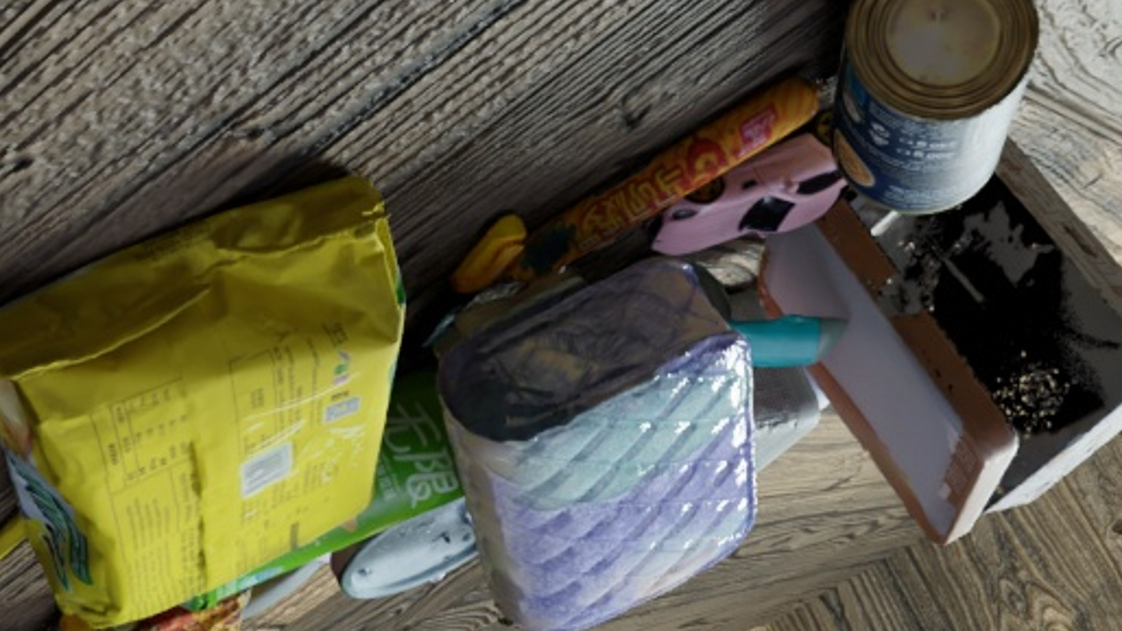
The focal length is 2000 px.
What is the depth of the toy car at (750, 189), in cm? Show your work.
Edges: (653, 252), (835, 155)
Physical span across the line of sight ≈ 9.6 cm
Span in pixels = sqrt((835 - 653)^2 + (252 - 155)^2) = 206 px
Distance = focal length * physical span / span in pixels = 2000 * 9.6 / 206 = 93.2 cm
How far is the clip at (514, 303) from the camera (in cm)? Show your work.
Edges: (427, 341), (572, 266)
Physical span across the line of sight ≈ 7.3 cm
Span in pixels = sqrt((572 - 427)^2 + (341 - 266)^2) = 163 px
Distance = focal length * physical span / span in pixels = 2000 * 7.3 / 163 = 89.6 cm
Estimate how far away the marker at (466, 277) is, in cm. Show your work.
Edges: (521, 215), (417, 350)
Physical span across the line of sight ≈ 7.6 cm
Span in pixels = sqrt((521 - 417)^2 + (350 - 215)^2) = 170 px
Distance = focal length * physical span / span in pixels = 2000 * 7.6 / 170 = 89.4 cm
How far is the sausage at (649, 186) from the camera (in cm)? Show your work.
Edges: (513, 270), (822, 84)
Physical span across the line of sight ≈ 15.6 cm
Span in pixels = sqrt((822 - 513)^2 + (270 - 84)^2) = 361 px
Distance = focal length * physical span / span in pixels = 2000 * 15.6 / 361 = 86.4 cm
